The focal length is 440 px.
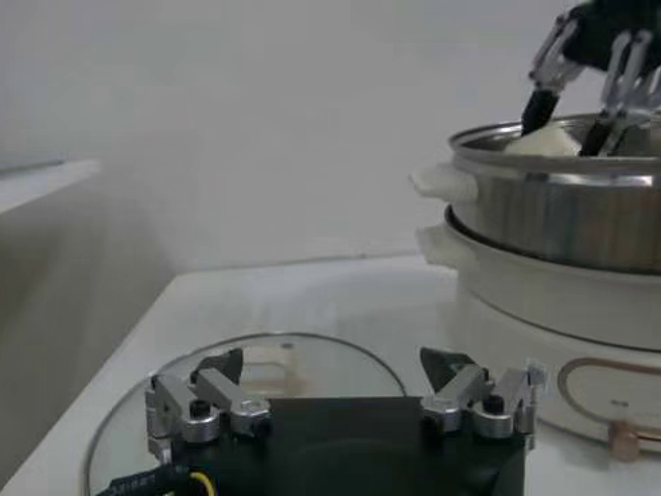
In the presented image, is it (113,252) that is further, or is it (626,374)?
(113,252)

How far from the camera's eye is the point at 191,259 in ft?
2.45

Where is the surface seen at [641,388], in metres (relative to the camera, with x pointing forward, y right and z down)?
(0.306, 0.210, 0.095)

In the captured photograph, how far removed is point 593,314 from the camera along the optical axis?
1.011 ft

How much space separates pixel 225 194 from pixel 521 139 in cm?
46.7

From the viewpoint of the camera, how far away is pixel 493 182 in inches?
13.25

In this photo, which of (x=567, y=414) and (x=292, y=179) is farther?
(x=292, y=179)

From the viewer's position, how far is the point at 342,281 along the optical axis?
67.2 cm

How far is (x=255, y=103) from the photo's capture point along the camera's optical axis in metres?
0.67

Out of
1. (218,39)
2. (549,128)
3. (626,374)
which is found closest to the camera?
(626,374)

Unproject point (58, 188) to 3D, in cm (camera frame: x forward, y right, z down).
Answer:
(50.5, -32.2, -7.1)

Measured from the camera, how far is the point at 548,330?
0.34 metres

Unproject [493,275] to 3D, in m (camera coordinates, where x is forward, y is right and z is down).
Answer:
(0.361, 0.130, 0.022)

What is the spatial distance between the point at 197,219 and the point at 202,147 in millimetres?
117

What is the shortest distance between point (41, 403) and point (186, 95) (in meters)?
0.67

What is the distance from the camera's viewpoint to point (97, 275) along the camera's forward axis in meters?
0.75

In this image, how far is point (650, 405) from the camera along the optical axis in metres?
0.31

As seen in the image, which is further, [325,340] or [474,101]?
[474,101]

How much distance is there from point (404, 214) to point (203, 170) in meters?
0.33

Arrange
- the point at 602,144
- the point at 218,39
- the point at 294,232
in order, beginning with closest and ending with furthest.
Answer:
1. the point at 602,144
2. the point at 218,39
3. the point at 294,232

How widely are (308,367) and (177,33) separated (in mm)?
507

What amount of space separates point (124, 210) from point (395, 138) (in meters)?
0.45

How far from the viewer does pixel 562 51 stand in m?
0.36
